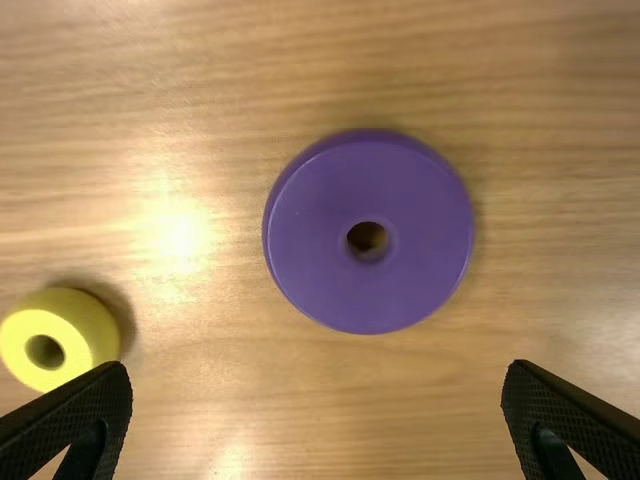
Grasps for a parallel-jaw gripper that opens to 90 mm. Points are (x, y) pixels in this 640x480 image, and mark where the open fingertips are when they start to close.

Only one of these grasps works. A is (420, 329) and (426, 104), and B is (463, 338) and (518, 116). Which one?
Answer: A

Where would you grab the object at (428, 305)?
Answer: [[252, 243], [482, 214]]

